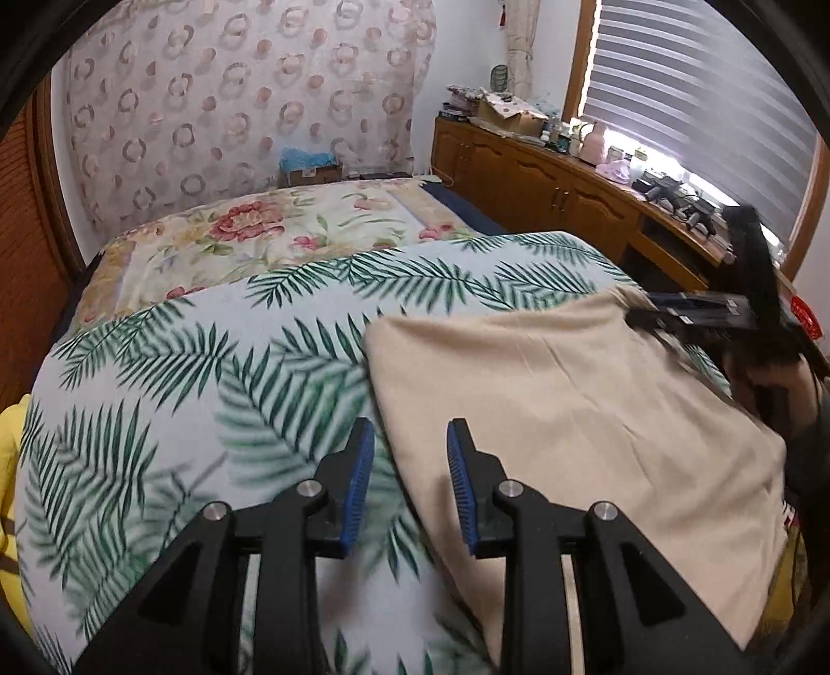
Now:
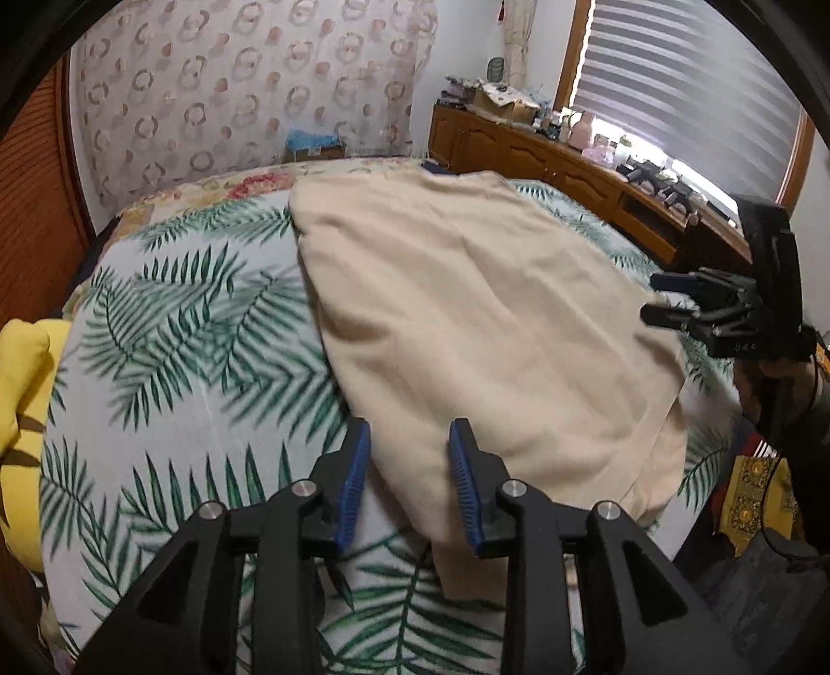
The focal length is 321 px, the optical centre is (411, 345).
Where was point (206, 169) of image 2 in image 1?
[198, 192]
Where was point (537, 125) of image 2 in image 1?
[546, 138]
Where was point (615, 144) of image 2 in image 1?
[629, 157]
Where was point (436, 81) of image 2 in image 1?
[437, 92]
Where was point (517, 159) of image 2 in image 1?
[525, 176]
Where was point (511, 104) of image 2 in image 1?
[518, 116]
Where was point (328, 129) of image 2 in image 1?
[324, 147]
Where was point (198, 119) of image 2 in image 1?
[187, 140]
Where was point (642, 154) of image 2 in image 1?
[658, 167]
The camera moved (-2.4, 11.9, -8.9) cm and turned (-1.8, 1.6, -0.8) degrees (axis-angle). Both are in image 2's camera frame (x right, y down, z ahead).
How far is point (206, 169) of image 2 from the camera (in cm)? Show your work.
Same point in image 1: (198, 192)
Lens distortion: too large to triangulate
Depth ~ 141.2 cm
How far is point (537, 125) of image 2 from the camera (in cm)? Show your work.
Same point in image 1: (546, 138)
Lens distortion: too large to triangulate
Depth ~ 143.0 cm
